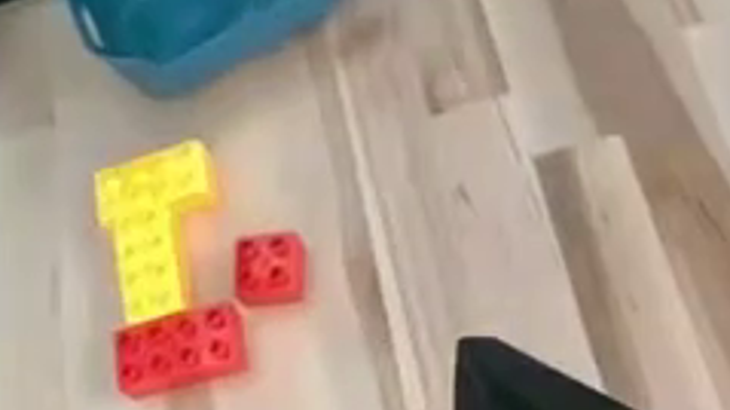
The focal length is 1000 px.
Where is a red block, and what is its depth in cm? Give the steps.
Position in the image: (184, 347)
Endpoints: (117, 367), (243, 332)
Size in the image = √((243 - 117)² + (367 - 332)²) = 131 px
True size ≈ 6.7 cm
Distance = focal length · true size / size in the image = 1000 · 6.7 / 131 = 51.1 cm
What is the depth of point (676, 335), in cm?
44.1
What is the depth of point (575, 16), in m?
0.525
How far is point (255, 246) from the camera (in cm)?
50.6
